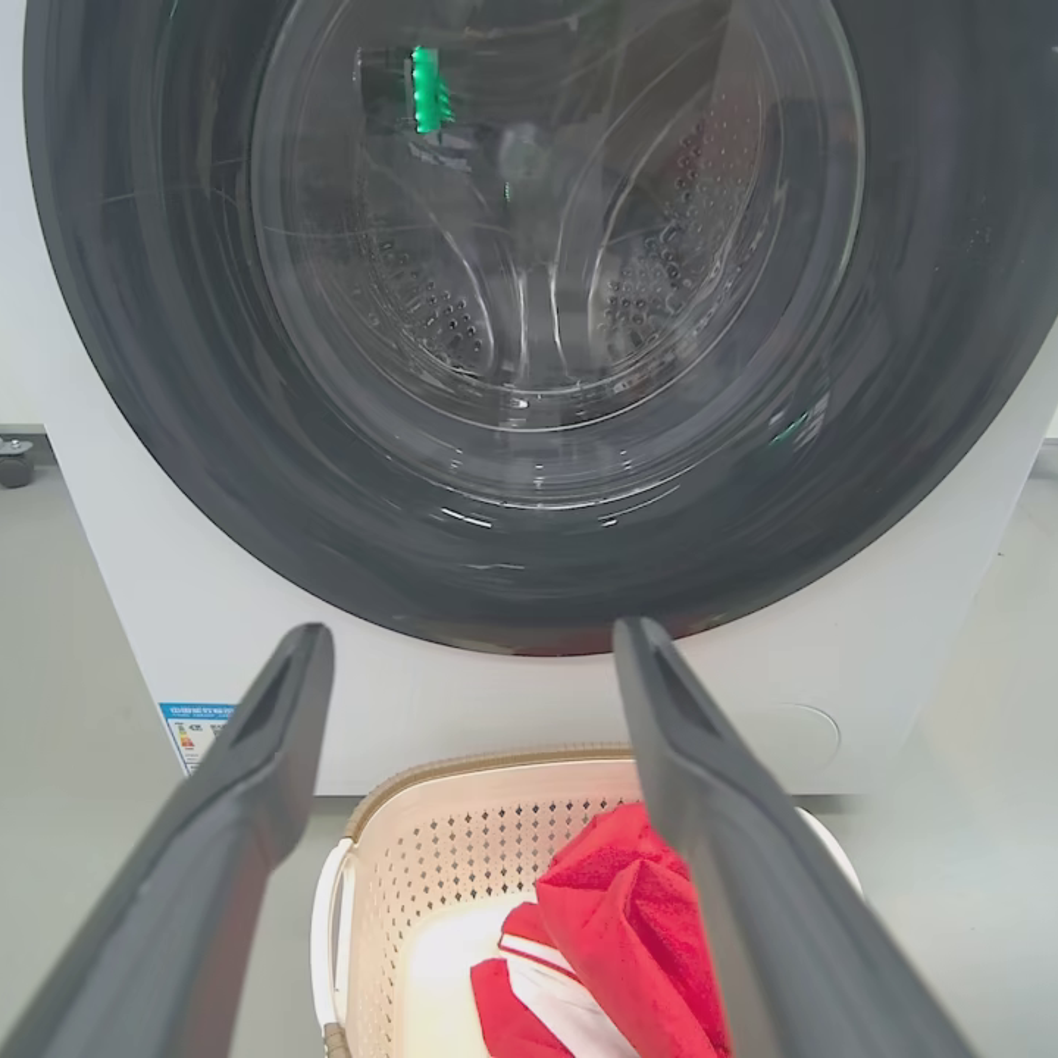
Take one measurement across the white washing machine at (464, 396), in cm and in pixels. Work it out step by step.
Actual span ≈ 58.3 cm
Endpoints: (37, 396), (1057, 396)
Span in the image = 1057 − 37 = 1020 px
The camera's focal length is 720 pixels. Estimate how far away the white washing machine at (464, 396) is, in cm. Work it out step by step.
Distance = focal length × actual span ÷ span in the image = 720 × 58.3 ÷ 1020 = 41.2 cm
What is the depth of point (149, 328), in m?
0.37
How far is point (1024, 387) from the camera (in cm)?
38.4
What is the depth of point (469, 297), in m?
0.41
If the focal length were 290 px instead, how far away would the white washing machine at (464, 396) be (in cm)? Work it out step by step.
Distance = focal length × actual span ÷ span in the image = 290 × 58.3 ÷ 1020 = 16.6 cm
